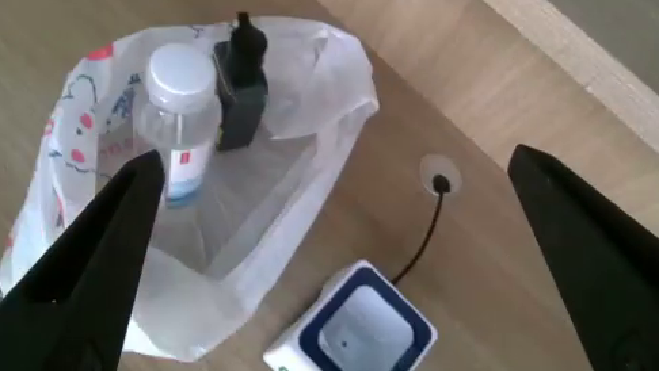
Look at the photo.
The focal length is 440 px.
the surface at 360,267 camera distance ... 391 mm.
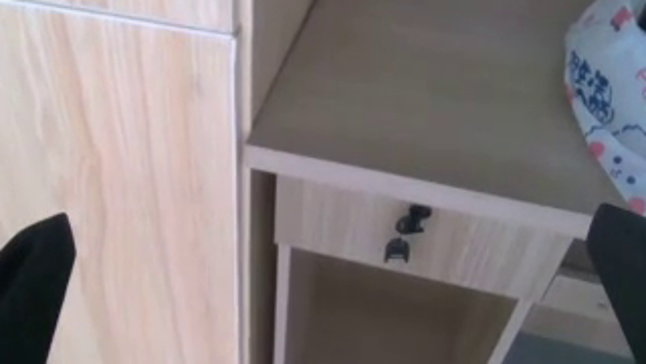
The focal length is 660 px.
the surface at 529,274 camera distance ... 649 mm.
